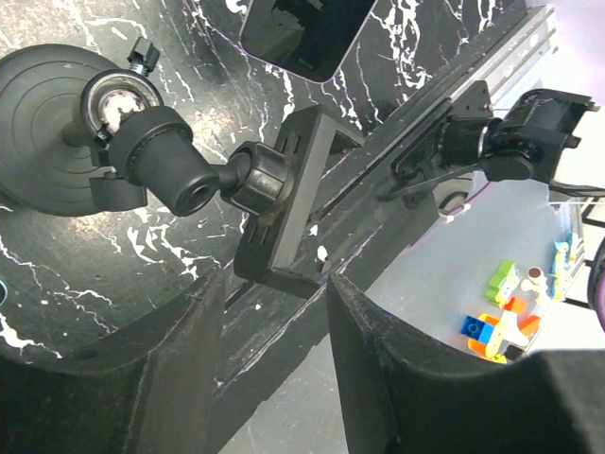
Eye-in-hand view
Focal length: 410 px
Depth-wise, point (505, 169) exceeds point (161, 367) by 357 mm.
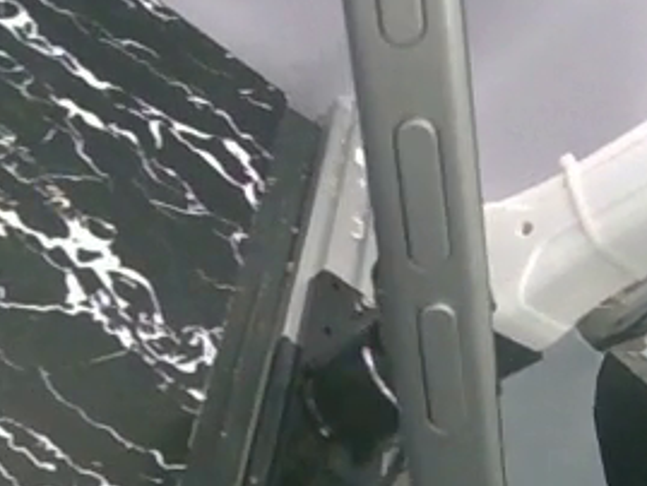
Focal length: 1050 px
Depth-wise, point (556, 388) exceeds point (92, 429) by 290 mm.
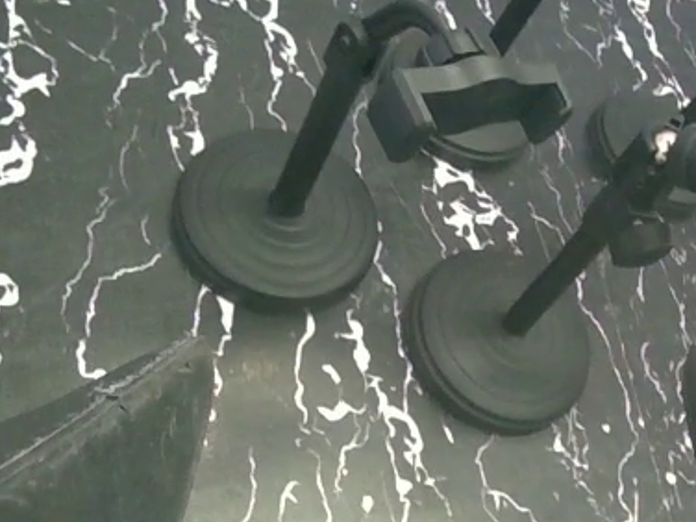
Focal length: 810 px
Depth-wise, point (147, 302) exceeds point (335, 87) by 56 mm.
